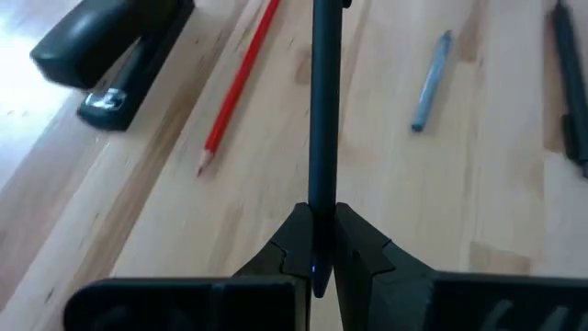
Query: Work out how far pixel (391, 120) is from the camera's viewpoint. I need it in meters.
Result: 0.197 meters or so.
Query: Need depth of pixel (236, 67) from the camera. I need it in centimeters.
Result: Pixel (236, 67) sits about 21.5 centimeters away.
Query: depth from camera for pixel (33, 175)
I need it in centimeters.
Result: That's 18.2 centimeters.
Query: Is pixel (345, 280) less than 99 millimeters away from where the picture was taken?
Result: Yes.
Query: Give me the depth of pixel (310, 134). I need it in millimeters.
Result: Around 96 millimeters.
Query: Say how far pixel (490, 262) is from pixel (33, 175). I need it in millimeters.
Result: About 273 millimeters, straight-line.
